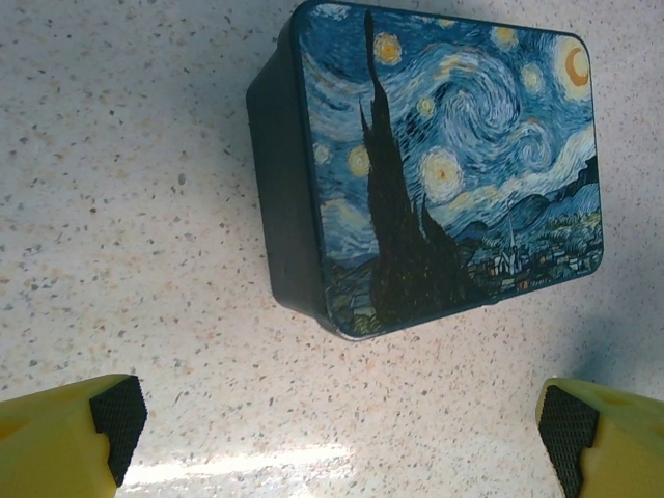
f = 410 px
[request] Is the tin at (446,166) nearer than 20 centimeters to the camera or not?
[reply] Yes.
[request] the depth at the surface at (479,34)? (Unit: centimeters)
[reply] 18.0 centimeters.
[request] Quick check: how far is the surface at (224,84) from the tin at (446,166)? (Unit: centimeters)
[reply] 11.9 centimeters.
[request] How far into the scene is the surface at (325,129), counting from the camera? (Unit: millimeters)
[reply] 147 millimeters.
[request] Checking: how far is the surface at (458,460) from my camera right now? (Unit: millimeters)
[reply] 275 millimeters.
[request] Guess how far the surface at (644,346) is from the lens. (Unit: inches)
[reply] 14.8 inches.
